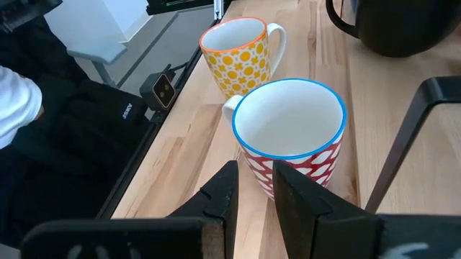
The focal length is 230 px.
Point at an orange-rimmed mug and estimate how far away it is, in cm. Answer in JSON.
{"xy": [243, 67], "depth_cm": 28.0}
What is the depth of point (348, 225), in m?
0.048
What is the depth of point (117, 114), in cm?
85.5
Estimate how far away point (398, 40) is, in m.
0.253
